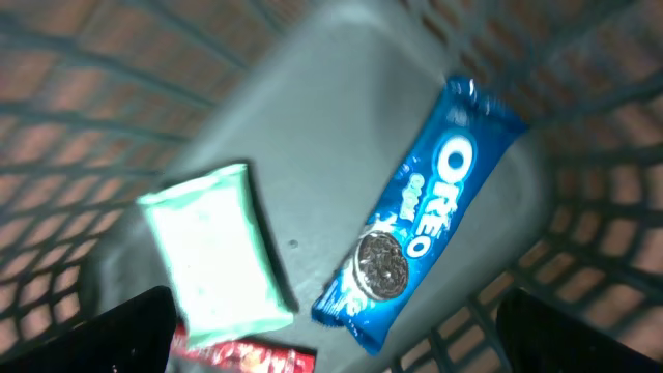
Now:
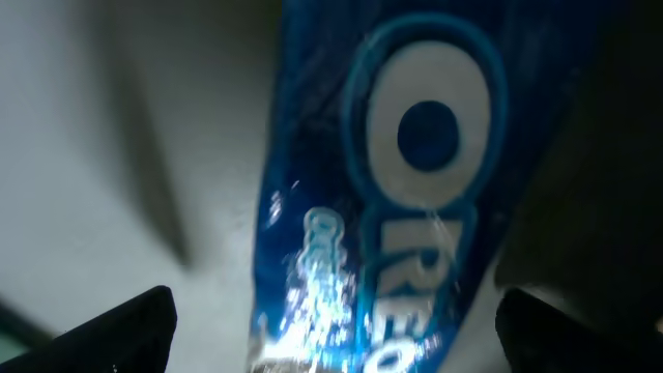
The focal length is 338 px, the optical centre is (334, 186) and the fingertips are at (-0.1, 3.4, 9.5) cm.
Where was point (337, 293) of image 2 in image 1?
[411, 207]
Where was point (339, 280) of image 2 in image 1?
[414, 202]
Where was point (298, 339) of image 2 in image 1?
[389, 225]
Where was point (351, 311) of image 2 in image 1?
[414, 216]
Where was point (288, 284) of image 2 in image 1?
[396, 200]
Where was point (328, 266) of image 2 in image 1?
[413, 196]
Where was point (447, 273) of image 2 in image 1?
[450, 208]
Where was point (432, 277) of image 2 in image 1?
[444, 209]
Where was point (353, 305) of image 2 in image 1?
[415, 213]
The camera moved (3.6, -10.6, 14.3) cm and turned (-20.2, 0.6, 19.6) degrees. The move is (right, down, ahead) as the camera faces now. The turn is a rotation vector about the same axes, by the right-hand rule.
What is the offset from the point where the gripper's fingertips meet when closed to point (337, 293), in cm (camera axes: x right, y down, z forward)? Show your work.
Match in image 1: (411, 207)
Lens distortion: small
Corrected for the turn = (411, 207) rotated by (20.2, -0.6, -19.6) degrees = (393, 59)
Disparity in y = 59 - 293 = -234 px
Pixels from centre = 59 - 186 = -127 px
Depth = (focal length · move down - pixels from centre · move ahead) / disparity = (338 · (-10.6) - (-127) · 14.3) / (-234) = (-3582.8 - (-1816.1)) / (-234) = -1766.7 / (-234) = 7.5 cm
Right of the camera = (x - centre x) · depth / focal length = (337 - 334) · 7.5 / 338 = 0.1 cm
Down from the camera = (y - centre y) · depth / focal length = (293 - 186) · 7.5 / 338 = 2.4 cm
Offset = (right, down, depth) - fingertips = (0.1, 2.4, 7.5) - (-0.1, 3.4, 9.5) = (0.2, -1.0, -2.0) cm
Would closing now pinch that exact spot? maybe
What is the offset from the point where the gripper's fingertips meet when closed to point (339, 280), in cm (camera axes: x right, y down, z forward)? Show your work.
Match in image 1: (414, 202)
Lens distortion: small
Corrected for the turn = (414, 202) rotated by (20.2, -0.6, -19.6) degrees = (395, 52)
Disparity in y = 52 - 280 = -228 px
Pixels from centre = 52 - 186 = -134 px
Depth = (focal length · move down - pixels from centre · move ahead) / disparity = (338 · (-10.6) - (-134) · 14.3) / (-228) = (-3582.8 - (-1916.2)) / (-228) = -1666.6 / (-228) = 7.3 cm
Right of the camera = (x - centre x) · depth / focal length = (339 - 334) · 7.3 / 338 = 0.1 cm
Down from the camera = (y - centre y) · depth / focal length = (280 - 186) · 7.3 / 338 = 2.0 cm
Offset = (right, down, depth) - fingertips = (0.1, 2.0, 7.3) - (-0.1, 3.4, 9.5) = (0.2, -1.4, -2.2) cm
Would closing now pinch that exact spot? no
